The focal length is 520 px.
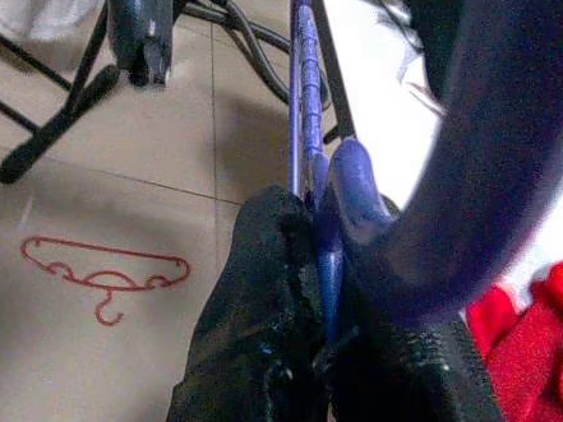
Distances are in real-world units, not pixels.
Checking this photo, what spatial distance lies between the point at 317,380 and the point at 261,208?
0.030m

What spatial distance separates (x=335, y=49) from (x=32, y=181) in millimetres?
777

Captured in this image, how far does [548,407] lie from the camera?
0.268 metres

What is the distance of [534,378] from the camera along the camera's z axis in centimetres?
28.0

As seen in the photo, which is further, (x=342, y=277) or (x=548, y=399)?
(x=548, y=399)

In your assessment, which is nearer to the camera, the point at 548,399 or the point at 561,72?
the point at 561,72

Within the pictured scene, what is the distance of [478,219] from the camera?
0.050 meters

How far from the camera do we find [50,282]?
0.897 metres

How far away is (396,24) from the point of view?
48.2 cm

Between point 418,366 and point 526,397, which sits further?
point 526,397

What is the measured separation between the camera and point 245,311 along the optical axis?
6.3cm

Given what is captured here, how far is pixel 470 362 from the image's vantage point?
0.205 feet

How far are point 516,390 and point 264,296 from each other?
25.7 cm

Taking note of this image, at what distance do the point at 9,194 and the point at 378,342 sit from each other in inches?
39.79

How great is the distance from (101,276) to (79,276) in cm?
3.9

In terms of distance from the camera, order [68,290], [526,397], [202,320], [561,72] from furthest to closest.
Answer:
[68,290] > [526,397] > [202,320] > [561,72]

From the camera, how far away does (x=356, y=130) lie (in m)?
0.354

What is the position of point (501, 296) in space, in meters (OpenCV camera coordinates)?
(0.140, 0.054, 0.337)

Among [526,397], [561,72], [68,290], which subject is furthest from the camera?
[68,290]

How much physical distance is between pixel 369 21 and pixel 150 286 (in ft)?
2.328

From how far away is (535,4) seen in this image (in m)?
0.045

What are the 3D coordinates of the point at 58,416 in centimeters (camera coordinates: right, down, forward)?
(-34.4, 31.4, 81.0)

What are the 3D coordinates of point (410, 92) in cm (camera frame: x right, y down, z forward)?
(10.8, -10.0, 42.8)
